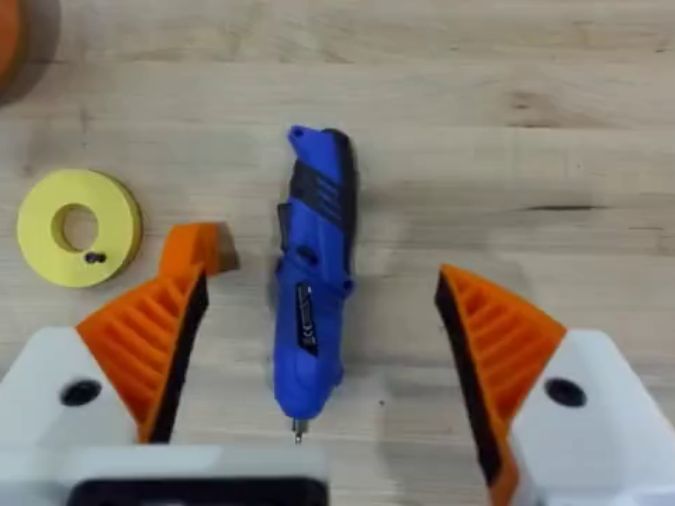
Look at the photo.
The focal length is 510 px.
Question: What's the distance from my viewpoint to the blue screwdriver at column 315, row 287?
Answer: 13.7 in

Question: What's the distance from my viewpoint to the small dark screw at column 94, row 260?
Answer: 14.1 in

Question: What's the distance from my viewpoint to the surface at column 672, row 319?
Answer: 15.4 in

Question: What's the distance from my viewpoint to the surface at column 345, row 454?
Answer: 15.5 in

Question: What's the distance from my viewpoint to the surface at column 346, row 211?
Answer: 13.9 in

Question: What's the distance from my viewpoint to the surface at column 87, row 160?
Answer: 15.1 in

